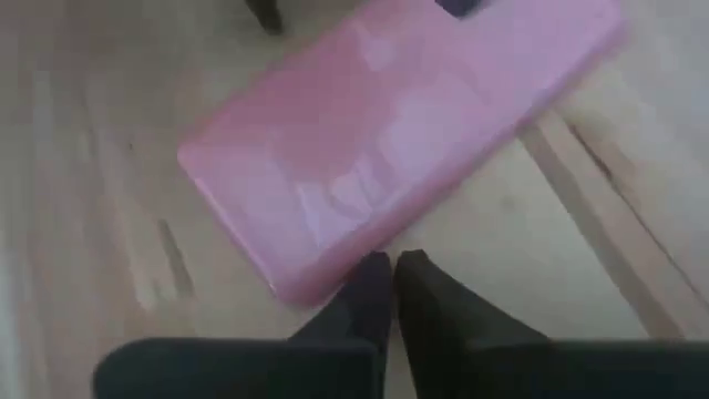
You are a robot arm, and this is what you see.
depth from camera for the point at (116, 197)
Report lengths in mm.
117
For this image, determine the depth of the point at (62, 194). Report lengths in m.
0.119
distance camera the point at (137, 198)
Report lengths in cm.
11.6
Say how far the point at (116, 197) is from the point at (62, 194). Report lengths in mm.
20
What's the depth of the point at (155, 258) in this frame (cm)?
11.0
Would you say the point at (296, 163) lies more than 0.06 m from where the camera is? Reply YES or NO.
YES.
